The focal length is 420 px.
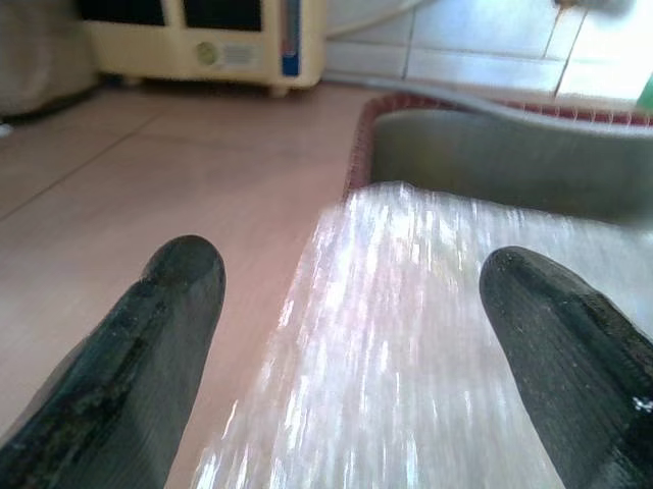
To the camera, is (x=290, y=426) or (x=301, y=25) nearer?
(x=290, y=426)

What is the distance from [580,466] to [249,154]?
0.946ft

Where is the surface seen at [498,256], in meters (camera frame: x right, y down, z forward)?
(0.041, 0.003, 0.098)

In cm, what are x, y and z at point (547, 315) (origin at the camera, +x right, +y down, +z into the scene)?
(4.0, 1.3, 7.4)

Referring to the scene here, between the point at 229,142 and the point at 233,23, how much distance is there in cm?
11.2

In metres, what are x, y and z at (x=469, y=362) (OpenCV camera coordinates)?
(0.045, 0.038, 0.129)

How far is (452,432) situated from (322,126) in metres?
0.307

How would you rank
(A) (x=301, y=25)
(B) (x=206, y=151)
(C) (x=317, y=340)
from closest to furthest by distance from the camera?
(C) (x=317, y=340), (B) (x=206, y=151), (A) (x=301, y=25)

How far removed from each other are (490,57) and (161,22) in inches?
15.04

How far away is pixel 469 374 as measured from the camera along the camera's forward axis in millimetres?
127

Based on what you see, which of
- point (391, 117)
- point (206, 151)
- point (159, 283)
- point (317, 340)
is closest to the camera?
point (159, 283)

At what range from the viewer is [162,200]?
253mm

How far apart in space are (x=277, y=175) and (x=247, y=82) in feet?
0.481

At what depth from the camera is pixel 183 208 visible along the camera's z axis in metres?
0.248

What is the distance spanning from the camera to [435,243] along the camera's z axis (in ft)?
0.529

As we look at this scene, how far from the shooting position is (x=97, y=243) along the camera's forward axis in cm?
21.4

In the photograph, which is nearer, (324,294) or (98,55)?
(324,294)

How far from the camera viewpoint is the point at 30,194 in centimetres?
24.8

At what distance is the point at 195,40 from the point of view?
364 millimetres

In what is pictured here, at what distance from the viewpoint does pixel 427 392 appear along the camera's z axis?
4.81 inches

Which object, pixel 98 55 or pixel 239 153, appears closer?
pixel 239 153

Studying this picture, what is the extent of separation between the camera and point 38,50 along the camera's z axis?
31.5 cm

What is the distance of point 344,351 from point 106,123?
31.4 cm
